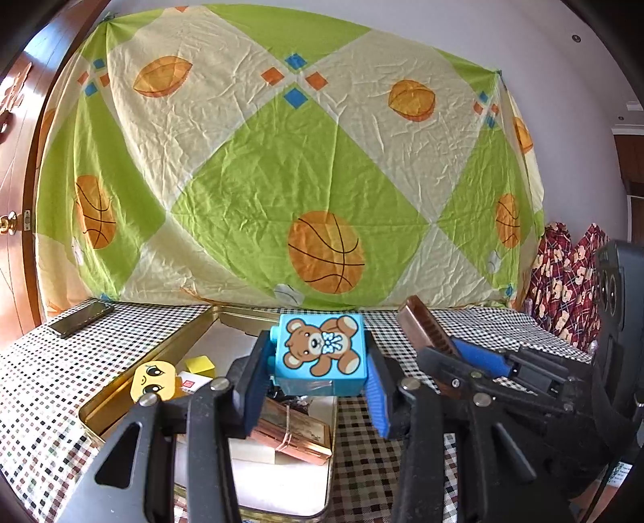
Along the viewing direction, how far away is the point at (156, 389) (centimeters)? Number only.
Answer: 14.2
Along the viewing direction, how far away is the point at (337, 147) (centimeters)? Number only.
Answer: 42.3
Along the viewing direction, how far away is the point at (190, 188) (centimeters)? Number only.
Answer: 39.1
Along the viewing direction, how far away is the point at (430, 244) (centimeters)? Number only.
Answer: 50.3
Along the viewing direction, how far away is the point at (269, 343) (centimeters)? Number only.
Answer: 10.6
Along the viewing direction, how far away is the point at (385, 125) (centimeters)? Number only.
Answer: 43.0
